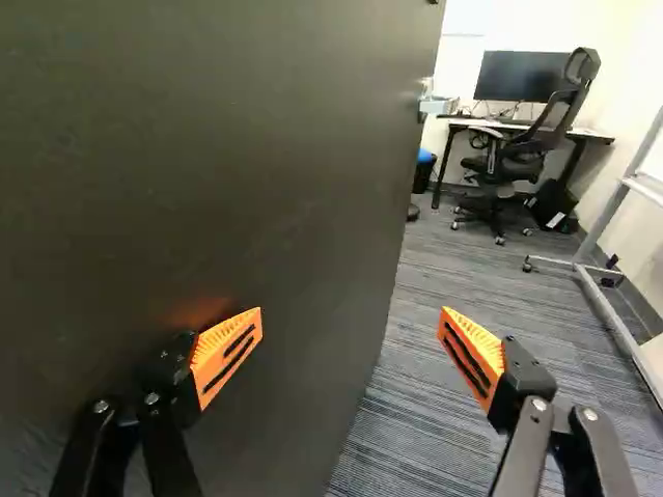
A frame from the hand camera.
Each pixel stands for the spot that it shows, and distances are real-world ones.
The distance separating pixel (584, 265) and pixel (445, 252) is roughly 2.8 ft.
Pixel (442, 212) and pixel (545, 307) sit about 4.3 ft from each other.
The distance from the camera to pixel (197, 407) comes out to 0.4 ft.
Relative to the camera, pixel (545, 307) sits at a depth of 4.5 ft.
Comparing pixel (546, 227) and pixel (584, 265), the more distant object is pixel (546, 227).
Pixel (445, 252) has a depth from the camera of 6.1 ft.
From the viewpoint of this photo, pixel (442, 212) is 8.1 ft away.
